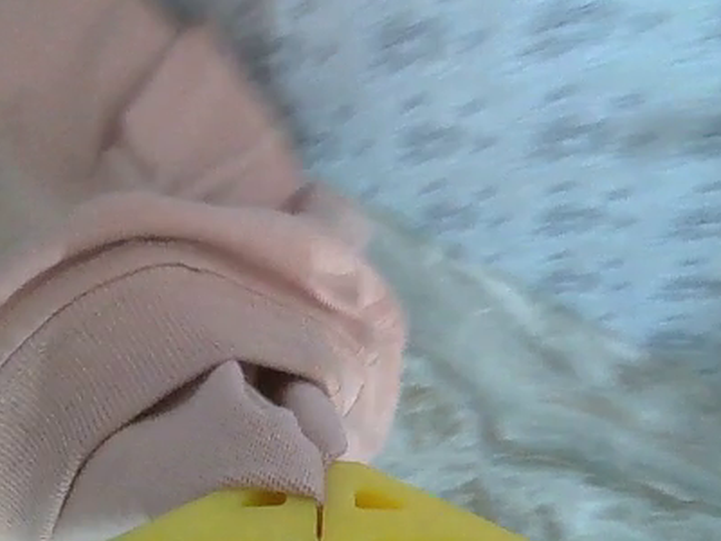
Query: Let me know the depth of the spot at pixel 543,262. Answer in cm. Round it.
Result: It's roughly 56 centimeters from the lens.
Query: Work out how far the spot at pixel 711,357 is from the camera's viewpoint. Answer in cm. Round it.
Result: Looks like 62 centimeters.
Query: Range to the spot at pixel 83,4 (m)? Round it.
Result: Estimated at 0.37 meters.
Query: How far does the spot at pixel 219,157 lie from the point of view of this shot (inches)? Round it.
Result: Roughly 16 inches from the viewpoint.
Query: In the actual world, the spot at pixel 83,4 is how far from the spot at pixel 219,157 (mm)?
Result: Close to 111 millimeters.
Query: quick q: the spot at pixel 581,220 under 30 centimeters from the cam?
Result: No
